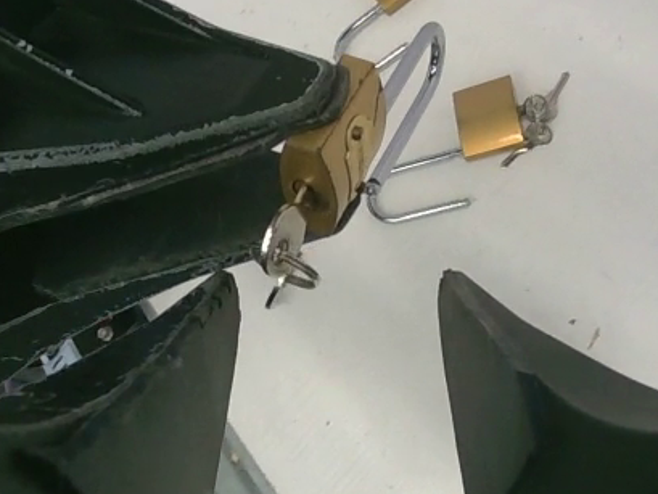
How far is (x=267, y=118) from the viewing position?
113 mm

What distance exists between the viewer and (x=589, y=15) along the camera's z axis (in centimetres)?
45.5

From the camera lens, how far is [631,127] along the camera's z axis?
0.418m

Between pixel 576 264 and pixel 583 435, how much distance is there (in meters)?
0.375

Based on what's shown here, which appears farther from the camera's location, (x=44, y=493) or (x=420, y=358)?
(x=420, y=358)

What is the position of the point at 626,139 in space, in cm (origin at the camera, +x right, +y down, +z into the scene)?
(20.4, -7.4, 41.8)

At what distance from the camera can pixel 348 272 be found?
19.15 inches

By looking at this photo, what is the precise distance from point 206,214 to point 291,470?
0.362 meters

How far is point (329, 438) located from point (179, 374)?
0.379m

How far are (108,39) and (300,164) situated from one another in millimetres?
53

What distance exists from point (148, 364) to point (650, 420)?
0.212ft

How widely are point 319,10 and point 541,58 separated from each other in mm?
220

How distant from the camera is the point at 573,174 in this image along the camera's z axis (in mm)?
428

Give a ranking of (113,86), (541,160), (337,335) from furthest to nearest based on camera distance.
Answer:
(337,335)
(541,160)
(113,86)

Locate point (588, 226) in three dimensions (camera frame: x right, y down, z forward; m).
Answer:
(0.174, -0.014, 0.414)

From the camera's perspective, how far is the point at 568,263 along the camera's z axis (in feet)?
1.357

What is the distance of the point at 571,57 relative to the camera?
1.481 feet

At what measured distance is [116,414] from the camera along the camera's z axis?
7.2 cm

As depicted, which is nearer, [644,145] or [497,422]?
[497,422]

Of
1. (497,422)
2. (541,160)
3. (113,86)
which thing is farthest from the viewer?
(541,160)

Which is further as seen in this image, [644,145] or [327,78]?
[644,145]

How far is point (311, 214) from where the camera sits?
0.133 m

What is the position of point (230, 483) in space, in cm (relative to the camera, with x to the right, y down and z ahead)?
(-7.4, 17.8, 48.4)
